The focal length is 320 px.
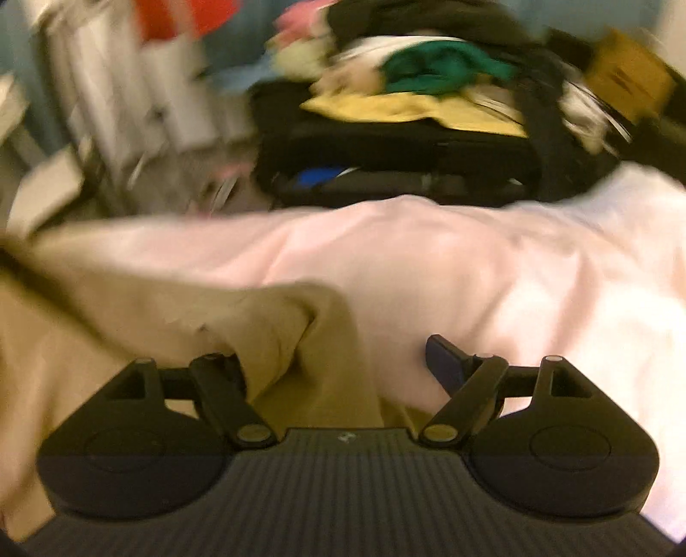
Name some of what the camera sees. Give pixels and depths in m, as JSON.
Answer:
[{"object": "pale sheet", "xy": [493, 274], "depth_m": 0.182}, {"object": "tan garment", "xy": [296, 326], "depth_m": 0.129}]

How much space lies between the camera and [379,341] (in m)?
0.171

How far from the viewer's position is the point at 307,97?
0.666 metres

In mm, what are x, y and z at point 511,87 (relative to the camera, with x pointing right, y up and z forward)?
(379, 423, 592)

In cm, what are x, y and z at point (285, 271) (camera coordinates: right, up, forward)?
(-4.3, -0.3, 21.0)

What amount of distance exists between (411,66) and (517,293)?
59.3cm

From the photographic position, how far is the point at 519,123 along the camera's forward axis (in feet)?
1.962

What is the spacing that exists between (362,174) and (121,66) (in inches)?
44.63

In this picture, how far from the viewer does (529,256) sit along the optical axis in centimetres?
18.5

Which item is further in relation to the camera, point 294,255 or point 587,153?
point 587,153

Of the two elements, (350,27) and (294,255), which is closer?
(294,255)

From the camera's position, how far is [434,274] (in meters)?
0.190

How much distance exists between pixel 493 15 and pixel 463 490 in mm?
804

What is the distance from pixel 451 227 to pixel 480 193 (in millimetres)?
534

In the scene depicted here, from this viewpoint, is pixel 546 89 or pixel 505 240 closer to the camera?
pixel 505 240

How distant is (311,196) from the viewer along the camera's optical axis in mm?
722

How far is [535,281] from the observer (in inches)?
6.83

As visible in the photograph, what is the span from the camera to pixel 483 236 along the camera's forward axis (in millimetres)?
202
